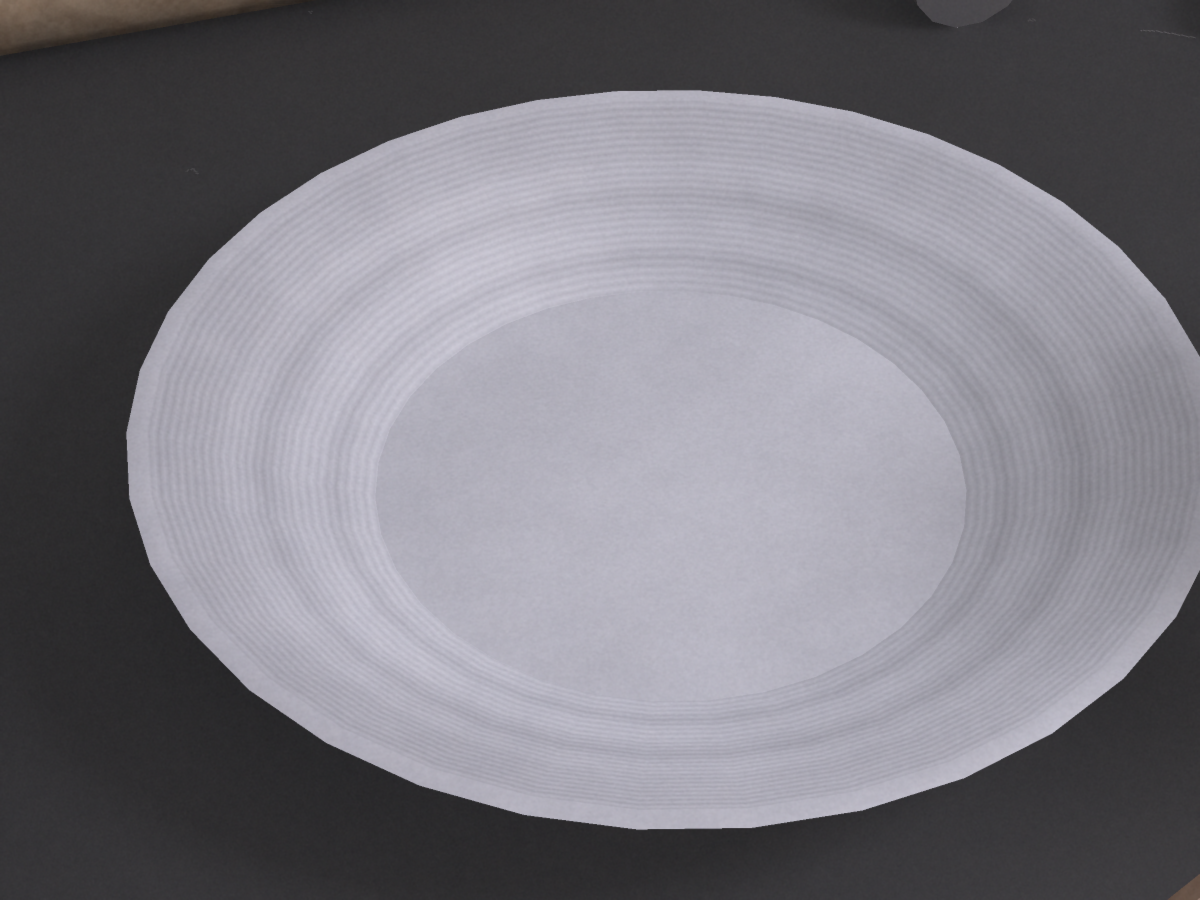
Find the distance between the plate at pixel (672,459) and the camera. 0.354 m
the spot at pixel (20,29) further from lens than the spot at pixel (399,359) Yes
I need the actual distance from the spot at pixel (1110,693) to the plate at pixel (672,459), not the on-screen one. 0.078 m
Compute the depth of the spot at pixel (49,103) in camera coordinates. 0.437 m
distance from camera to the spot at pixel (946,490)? 0.349 m
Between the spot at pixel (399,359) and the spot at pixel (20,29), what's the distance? 0.125 m
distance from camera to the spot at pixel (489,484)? 0.350 m
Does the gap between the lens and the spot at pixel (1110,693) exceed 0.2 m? Yes
